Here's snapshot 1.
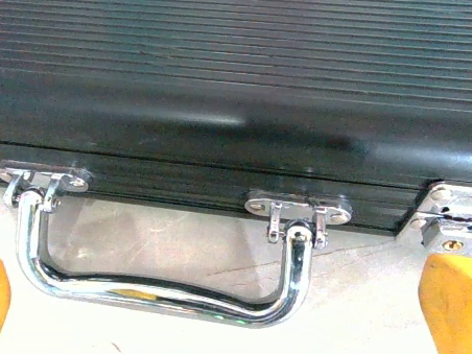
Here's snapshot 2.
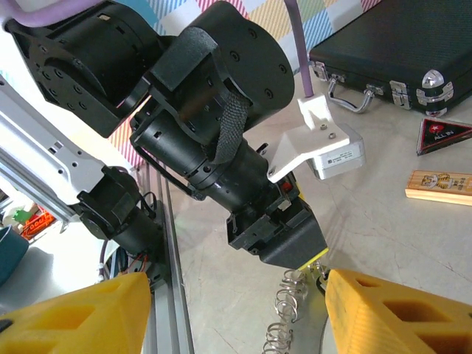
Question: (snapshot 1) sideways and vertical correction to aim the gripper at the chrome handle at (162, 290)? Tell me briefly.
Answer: 1.7 centimetres left and 4.4 centimetres down should do it.

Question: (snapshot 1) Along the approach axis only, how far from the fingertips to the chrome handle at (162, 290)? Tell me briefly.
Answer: Close to 3.6 centimetres.

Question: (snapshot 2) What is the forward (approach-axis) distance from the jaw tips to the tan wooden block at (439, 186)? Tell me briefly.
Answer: 18.8 centimetres from the fingertips.

